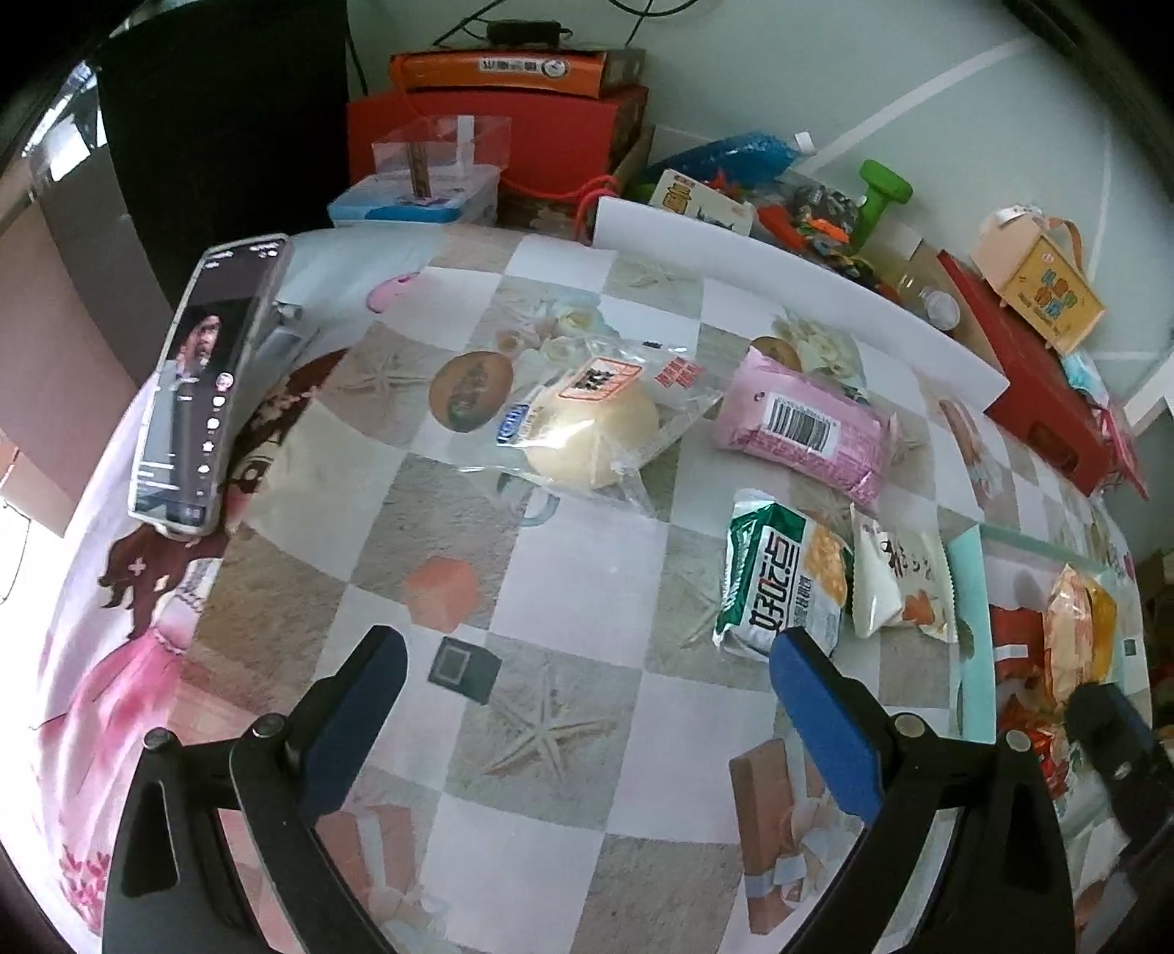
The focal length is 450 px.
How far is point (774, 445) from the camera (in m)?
0.20
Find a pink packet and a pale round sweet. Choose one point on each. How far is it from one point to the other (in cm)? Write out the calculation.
Pink packet: at (776, 415), depth ≈ 20.0 cm
Pale round sweet: at (585, 435), depth ≈ 16.3 cm
Difference in the image plane ≈ 9.3 cm
Depth difference = 20.0 − 16.3 = 3.7 cm
Total distance = √(difference in the image plane² + depth difference²) = √(9.3² + 3.7²) = 10.0 cm
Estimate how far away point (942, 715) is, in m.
0.17
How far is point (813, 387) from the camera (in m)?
0.20
